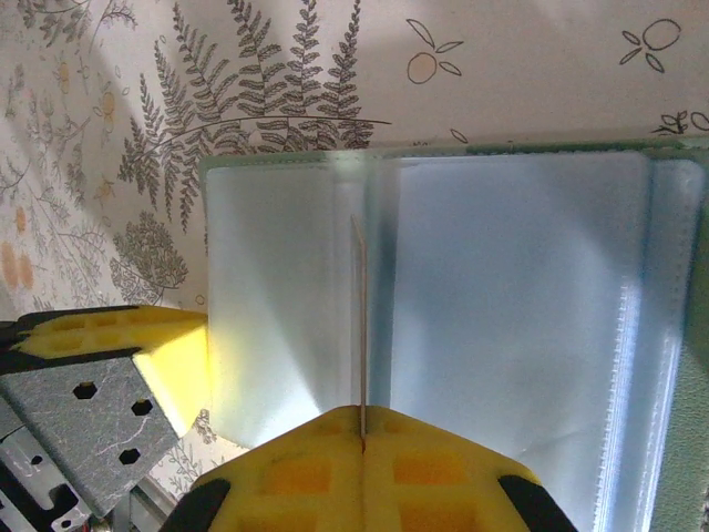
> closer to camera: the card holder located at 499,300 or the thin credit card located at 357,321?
card holder
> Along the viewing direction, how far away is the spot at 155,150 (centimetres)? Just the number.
19.6
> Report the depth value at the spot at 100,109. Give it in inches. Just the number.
8.8
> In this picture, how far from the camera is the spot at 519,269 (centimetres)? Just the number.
9.4
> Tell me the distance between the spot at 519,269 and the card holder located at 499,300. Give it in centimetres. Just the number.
0.8
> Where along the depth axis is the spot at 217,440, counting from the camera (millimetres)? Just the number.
191
